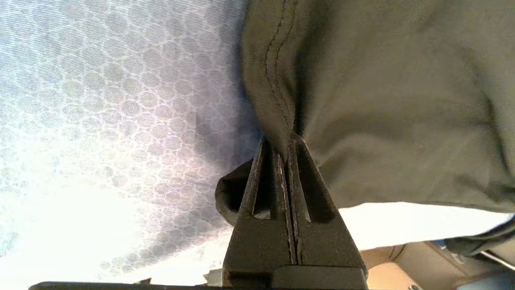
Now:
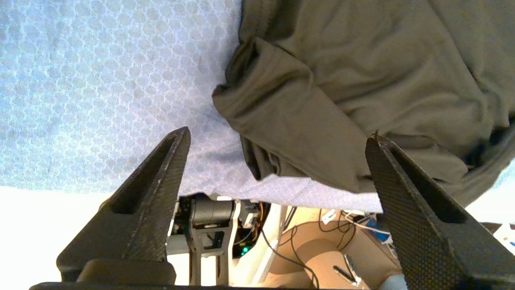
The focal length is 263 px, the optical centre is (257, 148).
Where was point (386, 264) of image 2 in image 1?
[450, 272]
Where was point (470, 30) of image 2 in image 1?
out of view
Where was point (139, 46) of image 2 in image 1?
[104, 121]
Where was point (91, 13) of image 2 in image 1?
[20, 91]
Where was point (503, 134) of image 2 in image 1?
out of view
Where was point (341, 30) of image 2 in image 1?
[395, 38]
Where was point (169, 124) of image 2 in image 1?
[170, 208]
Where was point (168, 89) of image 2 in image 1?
[160, 166]
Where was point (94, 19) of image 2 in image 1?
[27, 98]
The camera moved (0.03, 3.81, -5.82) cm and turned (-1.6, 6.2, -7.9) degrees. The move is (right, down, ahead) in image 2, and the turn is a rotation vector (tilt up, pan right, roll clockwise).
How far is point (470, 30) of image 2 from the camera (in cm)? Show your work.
Same point in image 1: out of view, so can't triangulate
Depth ≈ 24.1 cm
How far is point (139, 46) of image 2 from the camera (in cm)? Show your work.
Same point in image 1: (104, 121)
Lens distortion: small
Corrected for the turn = (104, 121) rotated by (1.6, -6.2, 7.9) degrees = (69, 87)
Parallax in x = 69 - 139 = -70 px
Pixels from centre = 69 - 257 = -188 px
Depth = (focal length * move right - pixels from centre * move ahead) / parallax = (263 * 0.03 - (-188) * (-5.82)) / (-70) = (7.89 - 1094.16) / (-70) = -1086.27 / (-70) = 15.5 cm
